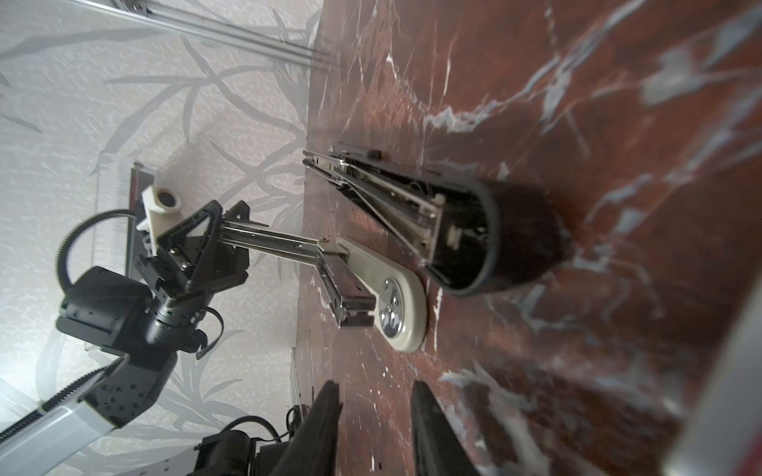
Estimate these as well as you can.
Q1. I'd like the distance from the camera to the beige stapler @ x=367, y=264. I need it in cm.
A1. I'd estimate 17.4 cm.

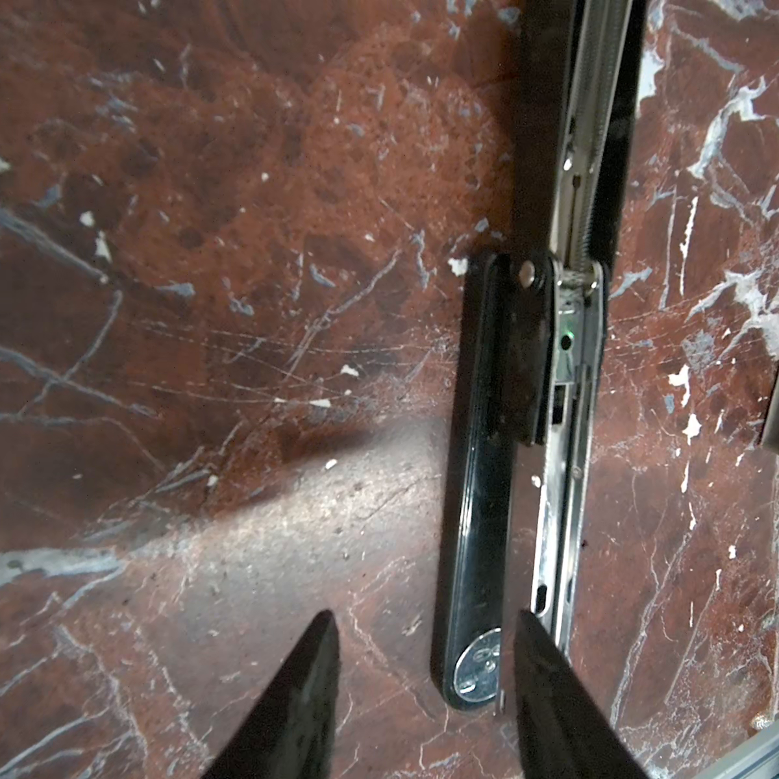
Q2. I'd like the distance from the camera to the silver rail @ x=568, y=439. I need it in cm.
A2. I'd estimate 12.5 cm.

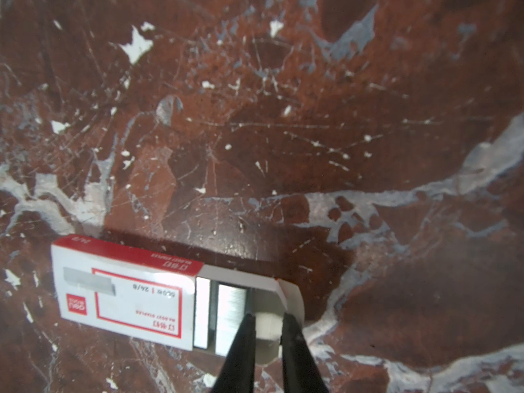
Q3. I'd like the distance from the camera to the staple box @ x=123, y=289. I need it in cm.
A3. I'd estimate 9.9 cm.

